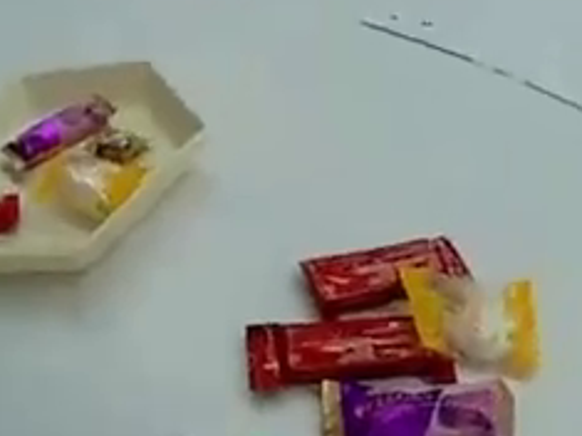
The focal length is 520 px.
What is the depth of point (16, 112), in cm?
36.2
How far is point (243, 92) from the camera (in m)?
0.395
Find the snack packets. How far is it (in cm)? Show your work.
Position in the image: (387, 345)
Opposite edges: (249, 360), (421, 346)
Apparent size = sqrt((421 - 249)**2 + (360 - 346)**2) = 173 px
Physical size ~ 7.8 cm
Distance from the camera = focal length * physical size / apparent size = 520 * 7.8 / 173 = 23.4 cm
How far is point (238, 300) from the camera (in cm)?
26.2
